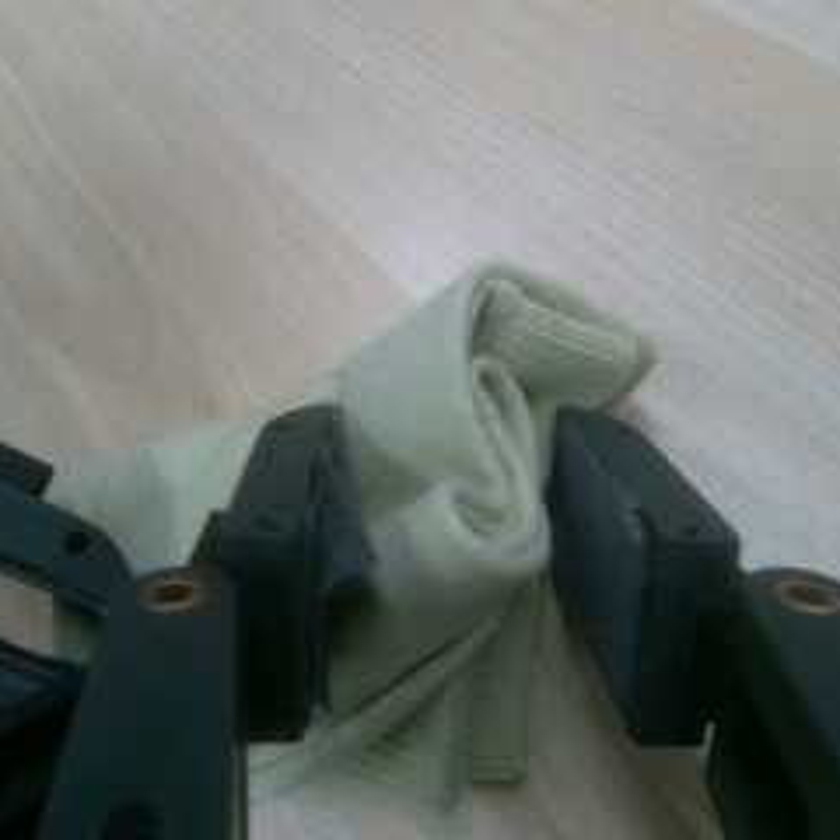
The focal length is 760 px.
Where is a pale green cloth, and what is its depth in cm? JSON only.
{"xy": [449, 393], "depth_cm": 8.1}
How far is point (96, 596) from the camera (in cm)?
8.9
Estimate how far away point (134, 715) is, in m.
0.051
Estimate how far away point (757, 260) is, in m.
0.122
